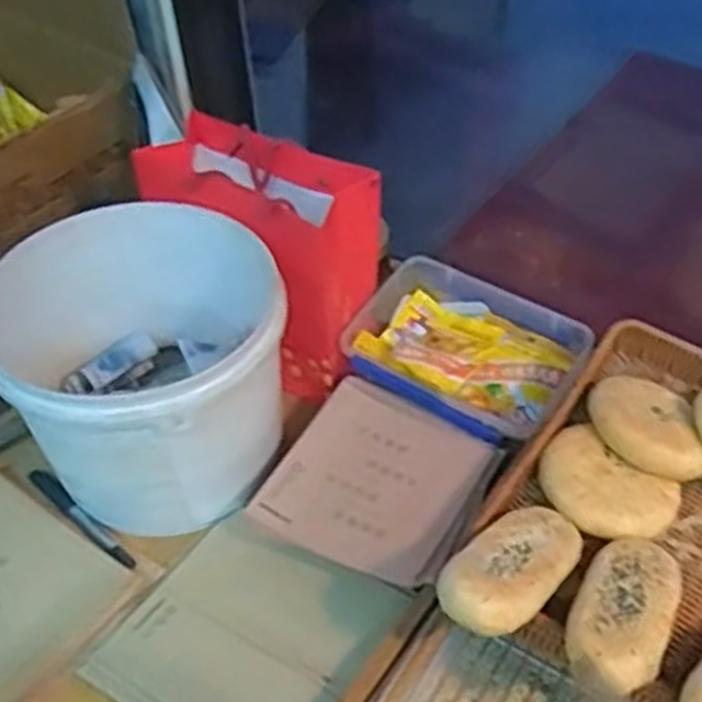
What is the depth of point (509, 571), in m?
0.567
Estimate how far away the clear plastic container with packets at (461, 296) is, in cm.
81.3
